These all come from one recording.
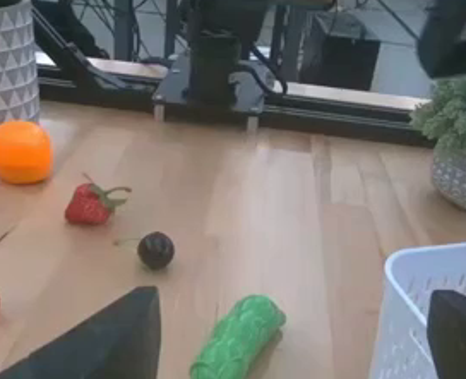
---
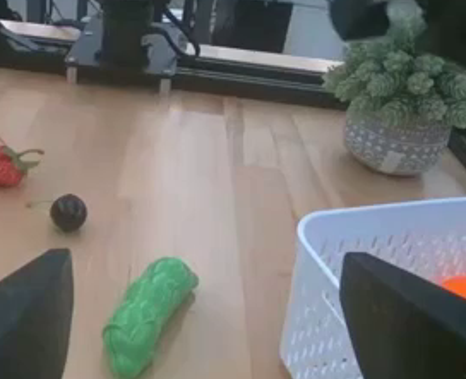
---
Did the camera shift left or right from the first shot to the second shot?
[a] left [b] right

b

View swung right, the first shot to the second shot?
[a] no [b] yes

b

